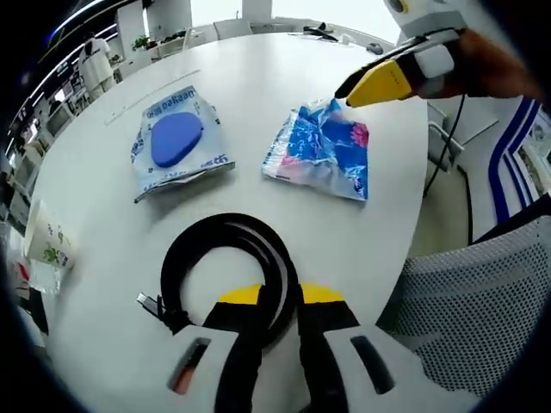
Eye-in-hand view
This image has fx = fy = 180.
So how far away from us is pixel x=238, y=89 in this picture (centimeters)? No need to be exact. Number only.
27

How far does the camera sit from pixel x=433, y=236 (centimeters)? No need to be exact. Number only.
90

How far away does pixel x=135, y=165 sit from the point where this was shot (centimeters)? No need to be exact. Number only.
16

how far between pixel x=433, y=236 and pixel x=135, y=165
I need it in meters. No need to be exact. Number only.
1.44

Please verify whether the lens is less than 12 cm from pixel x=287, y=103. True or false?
false

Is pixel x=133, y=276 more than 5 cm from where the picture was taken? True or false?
true

